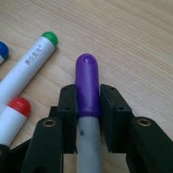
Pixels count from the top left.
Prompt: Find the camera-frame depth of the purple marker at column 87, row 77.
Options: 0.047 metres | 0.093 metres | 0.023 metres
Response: 0.093 metres

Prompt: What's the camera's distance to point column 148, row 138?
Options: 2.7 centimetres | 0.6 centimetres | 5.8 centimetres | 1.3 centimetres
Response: 5.8 centimetres

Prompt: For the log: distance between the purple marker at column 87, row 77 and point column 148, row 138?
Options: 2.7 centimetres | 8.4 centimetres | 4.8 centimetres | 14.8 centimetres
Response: 4.8 centimetres

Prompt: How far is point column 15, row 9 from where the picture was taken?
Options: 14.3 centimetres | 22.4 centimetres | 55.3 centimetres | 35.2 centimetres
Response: 14.3 centimetres

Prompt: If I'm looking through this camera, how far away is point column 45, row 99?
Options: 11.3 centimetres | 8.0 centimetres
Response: 11.3 centimetres

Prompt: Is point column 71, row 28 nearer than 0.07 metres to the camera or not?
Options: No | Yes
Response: No

